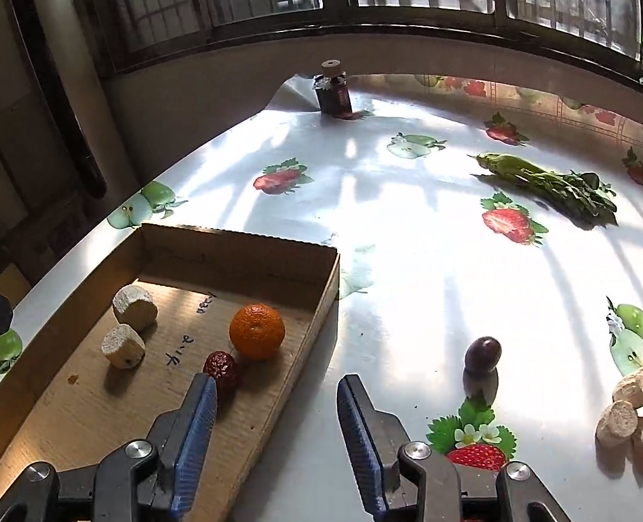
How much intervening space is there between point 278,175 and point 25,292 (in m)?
1.601

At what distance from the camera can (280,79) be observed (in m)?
1.255

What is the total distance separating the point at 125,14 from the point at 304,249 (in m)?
2.117

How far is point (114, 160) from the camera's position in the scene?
1623mm

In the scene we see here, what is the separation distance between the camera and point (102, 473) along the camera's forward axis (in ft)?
0.173

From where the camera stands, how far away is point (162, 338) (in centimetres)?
24.0

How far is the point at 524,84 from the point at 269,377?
3.952 feet

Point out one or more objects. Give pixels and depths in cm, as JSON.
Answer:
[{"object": "shallow cardboard tray", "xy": [325, 297], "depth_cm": 21.8}, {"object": "dark bottle", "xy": [333, 90], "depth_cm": 54.8}, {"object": "red date", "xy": [221, 367], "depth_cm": 19.9}, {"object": "dark plum", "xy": [483, 353], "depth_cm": 19.1}, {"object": "table", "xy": [422, 267], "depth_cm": 27.7}]

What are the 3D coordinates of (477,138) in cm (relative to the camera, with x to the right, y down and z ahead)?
(24.0, -18.7, 47.1)

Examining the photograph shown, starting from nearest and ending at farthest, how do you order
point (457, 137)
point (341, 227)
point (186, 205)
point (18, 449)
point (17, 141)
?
1. point (18, 449)
2. point (341, 227)
3. point (186, 205)
4. point (457, 137)
5. point (17, 141)

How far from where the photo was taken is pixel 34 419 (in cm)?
18.4

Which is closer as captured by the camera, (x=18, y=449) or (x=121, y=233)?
(x=18, y=449)

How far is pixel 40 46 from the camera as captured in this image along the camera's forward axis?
3.360ft

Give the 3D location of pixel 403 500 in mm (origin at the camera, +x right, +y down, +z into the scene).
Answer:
(19, 49, 60)

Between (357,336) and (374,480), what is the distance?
0.169m

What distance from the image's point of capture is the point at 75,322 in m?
0.241

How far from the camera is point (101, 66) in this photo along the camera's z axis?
1431 millimetres

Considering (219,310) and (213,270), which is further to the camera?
(213,270)
